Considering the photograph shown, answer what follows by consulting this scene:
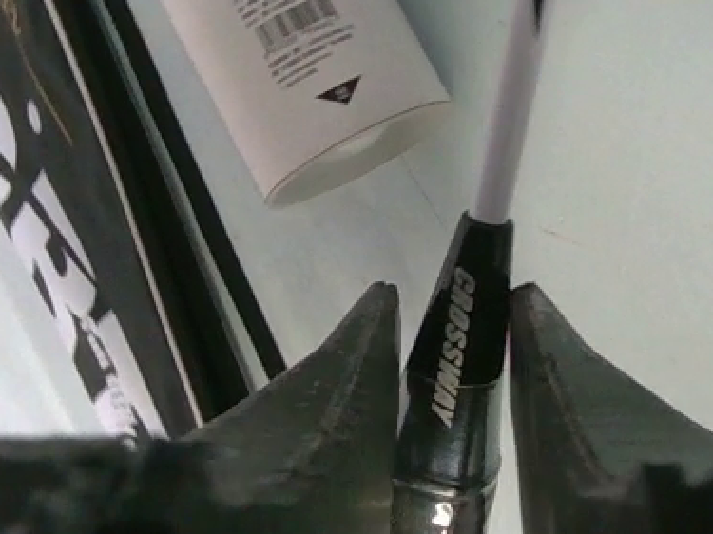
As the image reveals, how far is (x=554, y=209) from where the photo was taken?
24.5cm

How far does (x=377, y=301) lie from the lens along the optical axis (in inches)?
5.23

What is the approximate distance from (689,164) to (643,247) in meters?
0.030

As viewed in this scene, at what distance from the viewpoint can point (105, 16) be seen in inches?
15.74

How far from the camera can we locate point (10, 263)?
0.619m

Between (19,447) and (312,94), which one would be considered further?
(312,94)

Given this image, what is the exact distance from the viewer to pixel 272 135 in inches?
9.07

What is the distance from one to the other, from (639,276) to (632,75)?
2.32 inches

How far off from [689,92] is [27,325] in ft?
1.807

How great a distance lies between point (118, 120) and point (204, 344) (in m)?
0.115

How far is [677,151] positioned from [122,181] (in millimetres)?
273

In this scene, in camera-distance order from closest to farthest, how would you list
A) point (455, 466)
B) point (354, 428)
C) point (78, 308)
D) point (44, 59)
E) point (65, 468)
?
point (65, 468) → point (354, 428) → point (455, 466) → point (44, 59) → point (78, 308)

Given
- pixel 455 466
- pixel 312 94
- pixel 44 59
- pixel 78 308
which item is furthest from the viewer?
pixel 78 308

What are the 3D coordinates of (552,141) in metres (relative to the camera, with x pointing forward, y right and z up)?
(0.236, 0.058, 0.037)

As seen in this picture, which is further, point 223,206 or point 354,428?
point 223,206

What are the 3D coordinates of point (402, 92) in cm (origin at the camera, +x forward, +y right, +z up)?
(22.6, 1.3, 4.9)

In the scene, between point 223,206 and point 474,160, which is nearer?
point 474,160

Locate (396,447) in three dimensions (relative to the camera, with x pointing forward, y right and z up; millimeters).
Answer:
(135, 7, -29)

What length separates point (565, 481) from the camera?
7.3 cm

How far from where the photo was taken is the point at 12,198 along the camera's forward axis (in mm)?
512

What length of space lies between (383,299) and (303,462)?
0.203 ft

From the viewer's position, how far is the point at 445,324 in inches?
5.25

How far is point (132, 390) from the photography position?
47.0cm
